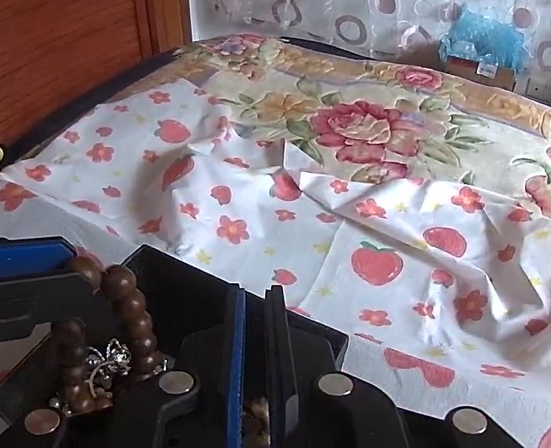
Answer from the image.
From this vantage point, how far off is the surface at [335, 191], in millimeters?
785 mm
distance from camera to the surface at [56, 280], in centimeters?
11.9 cm
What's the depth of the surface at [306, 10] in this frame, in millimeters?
1875 mm
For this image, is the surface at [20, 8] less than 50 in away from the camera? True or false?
true
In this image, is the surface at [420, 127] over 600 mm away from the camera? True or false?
true
